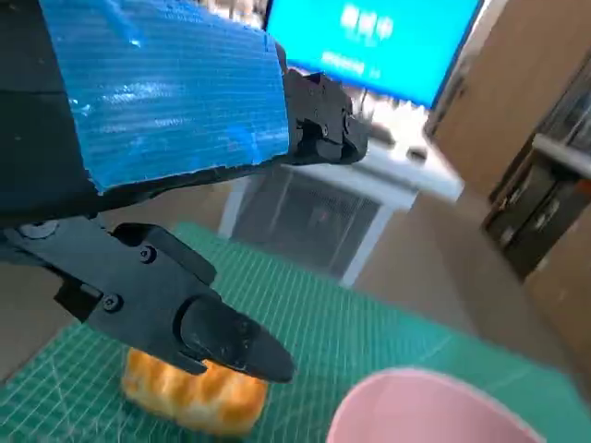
Q: How much farther from the viewer is the spot at (433, 274) than the spot at (169, 353) in cm?
A: 208.2 centimeters.
Q: What depth does the camera see the spot at (123, 403) at in cm?
A: 26.6 centimeters.
Q: whether the spot at (518, 243) is farther from the viewer than the spot at (223, 266)
A: Yes.
Q: What's the range from the camera to the spot at (475, 170) in cm?
A: 341.8 centimeters.
Q: Please compute the straight-line distance between the spot at (169, 353) and the spot at (475, 170). (in cm)
A: 379.8 centimeters.
Q: Distance from the spot at (518, 243) to the spot at (433, 274) in cm?
A: 92.6 centimeters.
